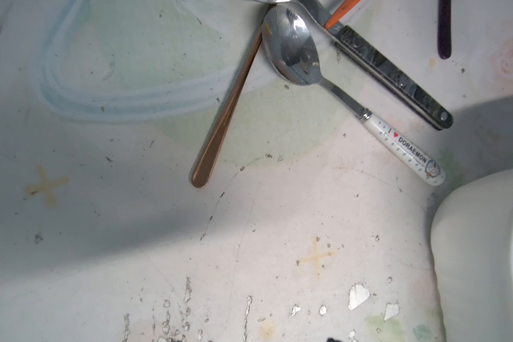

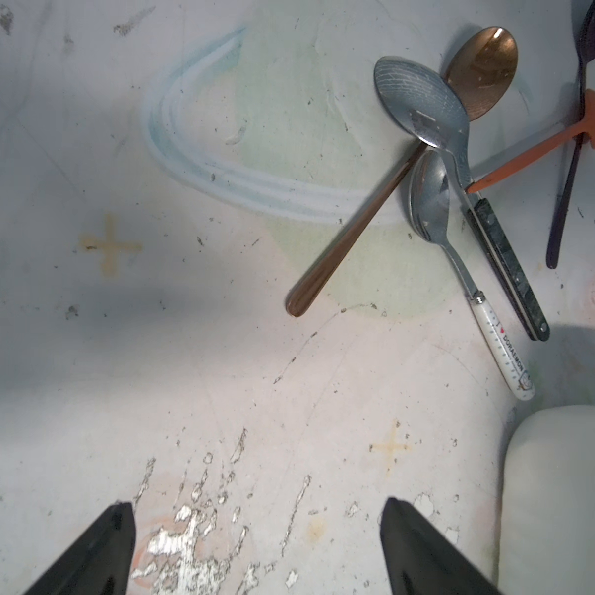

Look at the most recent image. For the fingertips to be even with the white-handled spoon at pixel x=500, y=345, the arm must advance 12.4 centimeters.
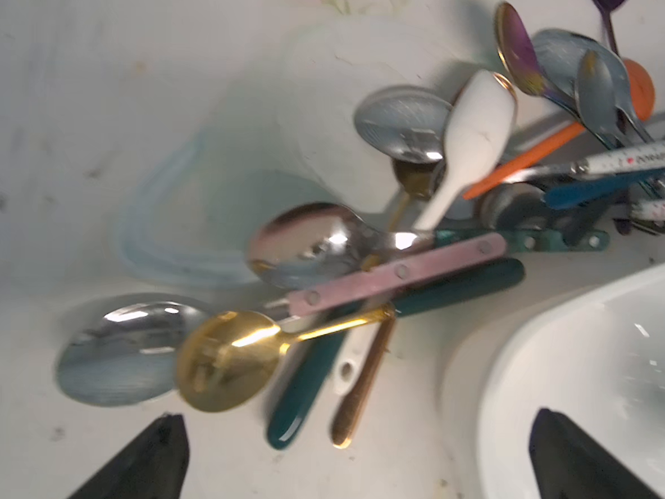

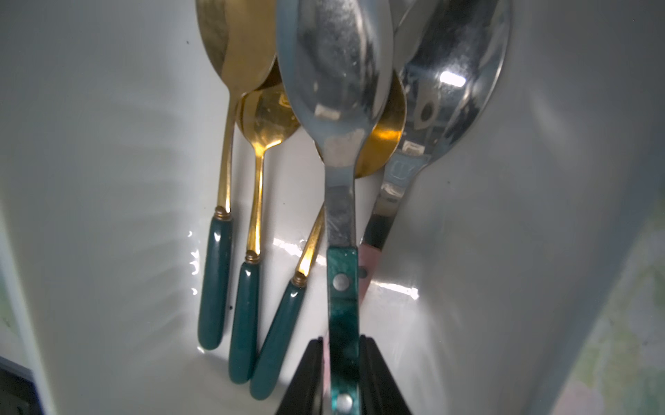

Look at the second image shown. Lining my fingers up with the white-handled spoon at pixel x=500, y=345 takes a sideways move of 15.8 centimeters to the right.
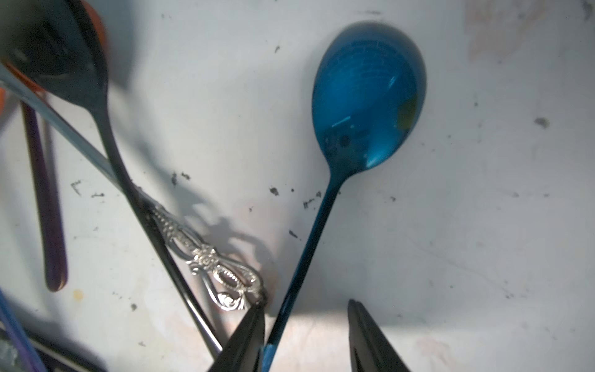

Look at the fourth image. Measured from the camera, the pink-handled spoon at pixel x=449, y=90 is 9.6 centimeters away.
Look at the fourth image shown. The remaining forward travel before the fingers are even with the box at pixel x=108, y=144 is 2.6 centimeters.
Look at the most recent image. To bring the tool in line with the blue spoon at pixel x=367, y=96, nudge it right.
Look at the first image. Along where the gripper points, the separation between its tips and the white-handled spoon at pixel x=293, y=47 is 12.9 centimeters.
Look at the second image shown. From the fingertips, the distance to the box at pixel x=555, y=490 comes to 21.1 centimeters.
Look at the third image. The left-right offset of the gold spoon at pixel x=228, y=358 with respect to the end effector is 5.8 centimeters to the left.
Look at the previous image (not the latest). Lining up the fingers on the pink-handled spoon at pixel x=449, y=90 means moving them 4.7 centimeters to the right and 8.7 centimeters up.
